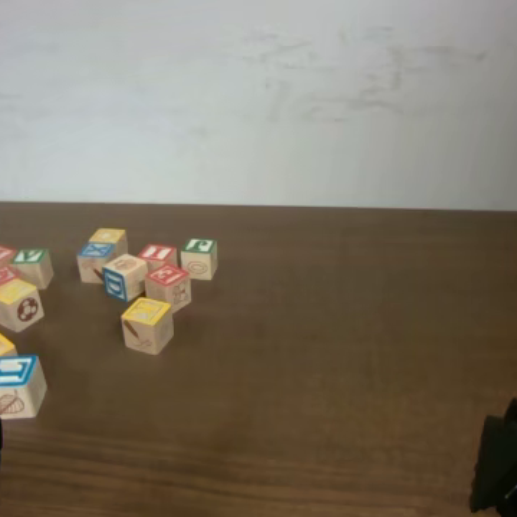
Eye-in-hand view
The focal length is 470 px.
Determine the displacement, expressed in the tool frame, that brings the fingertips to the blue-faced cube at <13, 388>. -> 13.3 cm to the left, then 13.3 cm down, then 16.7 cm forward
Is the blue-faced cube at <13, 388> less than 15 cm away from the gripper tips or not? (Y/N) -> N
